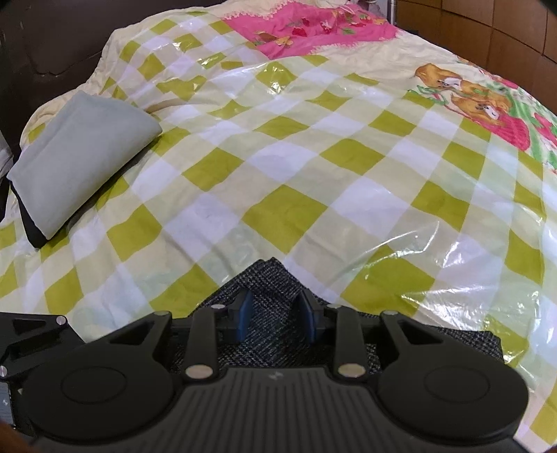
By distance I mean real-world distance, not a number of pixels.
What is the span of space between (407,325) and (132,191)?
321 millimetres

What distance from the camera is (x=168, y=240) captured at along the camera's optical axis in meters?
0.231

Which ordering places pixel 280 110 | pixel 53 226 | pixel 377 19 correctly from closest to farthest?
1. pixel 53 226
2. pixel 280 110
3. pixel 377 19

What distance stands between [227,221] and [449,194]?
229 mm

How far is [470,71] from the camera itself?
538 mm

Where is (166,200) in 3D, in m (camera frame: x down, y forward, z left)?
(-0.035, 0.265, 0.120)

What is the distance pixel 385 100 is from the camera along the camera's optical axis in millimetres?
356

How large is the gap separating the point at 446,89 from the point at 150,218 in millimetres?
616

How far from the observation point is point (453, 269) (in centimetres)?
17.2

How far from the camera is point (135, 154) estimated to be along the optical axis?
1.049ft

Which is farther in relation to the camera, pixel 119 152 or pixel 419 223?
pixel 119 152

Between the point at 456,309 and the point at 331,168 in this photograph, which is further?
the point at 331,168

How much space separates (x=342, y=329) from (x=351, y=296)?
4.15 inches

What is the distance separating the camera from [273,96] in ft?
1.287

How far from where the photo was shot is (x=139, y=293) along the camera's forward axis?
0.200m

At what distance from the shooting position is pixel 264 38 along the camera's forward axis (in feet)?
1.862

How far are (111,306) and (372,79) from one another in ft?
1.780

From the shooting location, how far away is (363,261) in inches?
7.49

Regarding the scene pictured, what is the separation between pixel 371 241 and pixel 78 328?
276mm

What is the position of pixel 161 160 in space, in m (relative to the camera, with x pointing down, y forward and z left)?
(-0.095, 0.311, 0.151)

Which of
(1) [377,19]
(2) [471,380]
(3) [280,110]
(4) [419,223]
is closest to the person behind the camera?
(2) [471,380]

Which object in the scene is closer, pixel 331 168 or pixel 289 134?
pixel 331 168

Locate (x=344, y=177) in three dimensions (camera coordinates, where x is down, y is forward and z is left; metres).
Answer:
(-0.055, 0.249, -0.068)
